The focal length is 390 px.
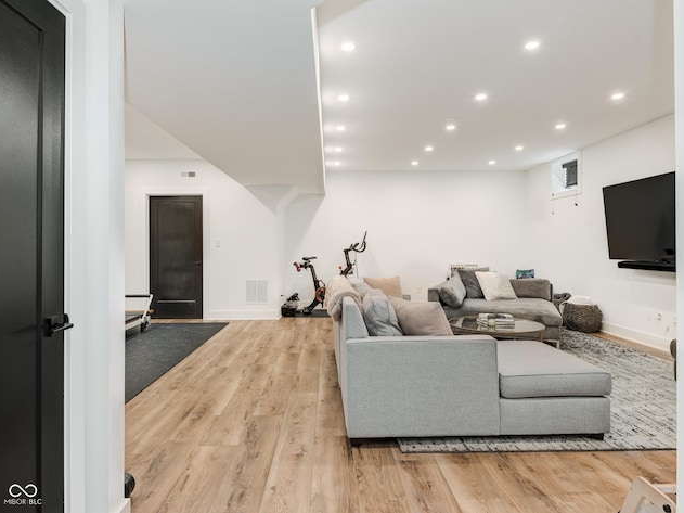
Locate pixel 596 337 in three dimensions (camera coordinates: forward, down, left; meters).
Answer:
(5.15, 1.08, -3.37)

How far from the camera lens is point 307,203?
760 cm

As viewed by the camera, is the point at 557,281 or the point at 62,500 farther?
the point at 557,281

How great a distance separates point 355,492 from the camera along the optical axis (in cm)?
186

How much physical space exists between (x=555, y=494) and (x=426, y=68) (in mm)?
3069

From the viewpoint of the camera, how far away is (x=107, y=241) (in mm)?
1539

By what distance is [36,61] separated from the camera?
128cm

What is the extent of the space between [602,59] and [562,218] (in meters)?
3.79

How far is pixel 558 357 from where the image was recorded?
2609 mm

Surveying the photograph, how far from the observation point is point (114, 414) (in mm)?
1584

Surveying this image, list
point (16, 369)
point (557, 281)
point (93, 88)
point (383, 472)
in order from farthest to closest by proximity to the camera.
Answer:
point (557, 281) > point (383, 472) > point (93, 88) > point (16, 369)

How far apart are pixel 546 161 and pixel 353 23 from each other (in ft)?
18.0

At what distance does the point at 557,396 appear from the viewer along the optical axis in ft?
7.62

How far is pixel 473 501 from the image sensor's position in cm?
179

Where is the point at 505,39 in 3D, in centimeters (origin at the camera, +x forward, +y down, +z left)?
(282, -157, -119)

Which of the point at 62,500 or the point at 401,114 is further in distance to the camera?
the point at 401,114

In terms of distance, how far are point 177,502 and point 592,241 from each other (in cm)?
612

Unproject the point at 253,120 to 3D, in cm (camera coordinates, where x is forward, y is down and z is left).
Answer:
(325, -113, 74)

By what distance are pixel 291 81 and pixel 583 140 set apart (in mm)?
4856

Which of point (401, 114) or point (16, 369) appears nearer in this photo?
point (16, 369)

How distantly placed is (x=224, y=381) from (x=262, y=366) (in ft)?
1.74

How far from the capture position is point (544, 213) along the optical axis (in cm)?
699

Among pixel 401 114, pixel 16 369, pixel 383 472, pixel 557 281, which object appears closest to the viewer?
pixel 16 369
